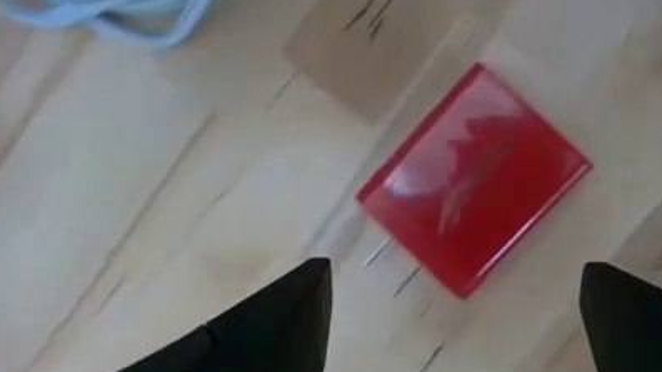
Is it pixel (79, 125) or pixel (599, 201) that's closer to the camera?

Pixel (599, 201)

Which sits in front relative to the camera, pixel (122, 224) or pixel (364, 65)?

Pixel (364, 65)

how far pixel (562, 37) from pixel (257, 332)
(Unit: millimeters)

146 mm

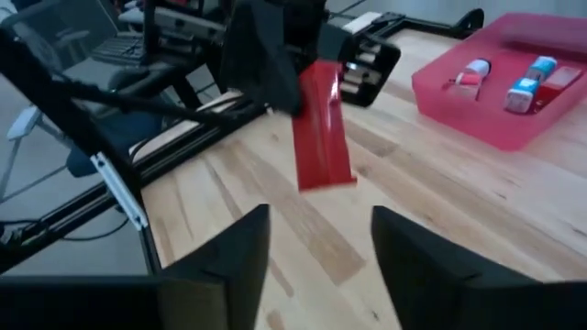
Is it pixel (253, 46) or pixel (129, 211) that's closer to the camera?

Pixel (253, 46)

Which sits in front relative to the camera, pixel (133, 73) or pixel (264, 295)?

Pixel (264, 295)

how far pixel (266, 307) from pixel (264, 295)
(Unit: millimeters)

15 mm

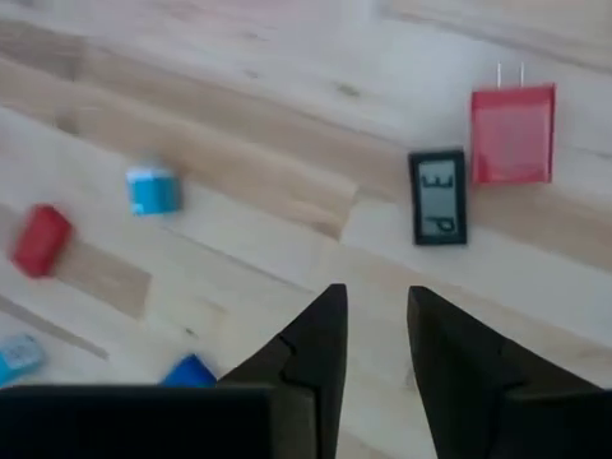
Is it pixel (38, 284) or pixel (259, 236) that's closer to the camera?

Pixel (259, 236)

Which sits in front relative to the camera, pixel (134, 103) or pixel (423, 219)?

Pixel (423, 219)

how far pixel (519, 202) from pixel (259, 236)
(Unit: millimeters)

189 mm

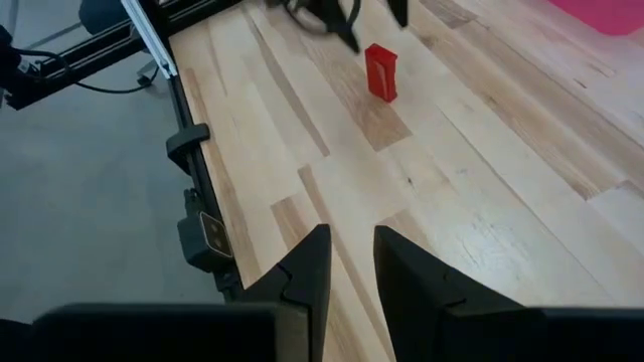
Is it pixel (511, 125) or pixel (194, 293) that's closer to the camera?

Pixel (511, 125)

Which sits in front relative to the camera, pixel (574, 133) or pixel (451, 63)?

Pixel (574, 133)

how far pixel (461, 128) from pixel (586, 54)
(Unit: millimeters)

170 mm

